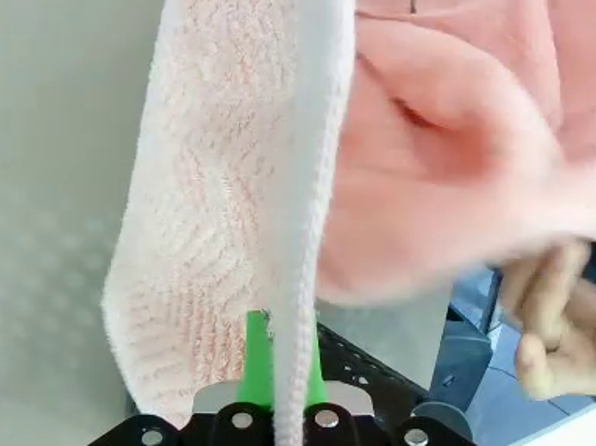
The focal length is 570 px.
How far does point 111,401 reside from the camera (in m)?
0.455

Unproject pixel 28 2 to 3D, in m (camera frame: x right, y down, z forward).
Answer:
(-0.181, -0.149, 0.332)

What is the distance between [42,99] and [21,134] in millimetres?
30

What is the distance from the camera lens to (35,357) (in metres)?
0.413

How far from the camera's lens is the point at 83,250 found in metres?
0.406

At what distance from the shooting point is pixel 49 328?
41.1 cm

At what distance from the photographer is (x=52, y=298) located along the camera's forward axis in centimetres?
40.5

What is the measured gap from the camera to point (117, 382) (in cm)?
45.3

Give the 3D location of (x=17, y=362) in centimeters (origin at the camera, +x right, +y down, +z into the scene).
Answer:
(-22.3, 11.5, 40.7)

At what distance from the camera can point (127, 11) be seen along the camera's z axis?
1.199 feet

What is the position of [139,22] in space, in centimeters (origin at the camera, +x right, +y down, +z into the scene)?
(-11.1, -14.2, 37.2)

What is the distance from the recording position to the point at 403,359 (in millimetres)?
598

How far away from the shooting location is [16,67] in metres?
0.343
